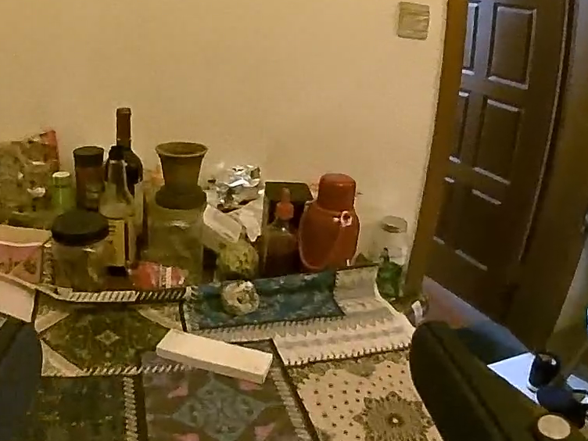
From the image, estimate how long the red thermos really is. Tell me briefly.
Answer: Around 160 mm long.
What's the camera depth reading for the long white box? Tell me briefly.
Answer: 624 mm, roughly.
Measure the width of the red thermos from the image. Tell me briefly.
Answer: 100 mm or so.
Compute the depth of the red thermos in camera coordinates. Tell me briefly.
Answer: Looks like 780 mm.
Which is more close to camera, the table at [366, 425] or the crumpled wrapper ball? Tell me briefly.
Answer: The table.
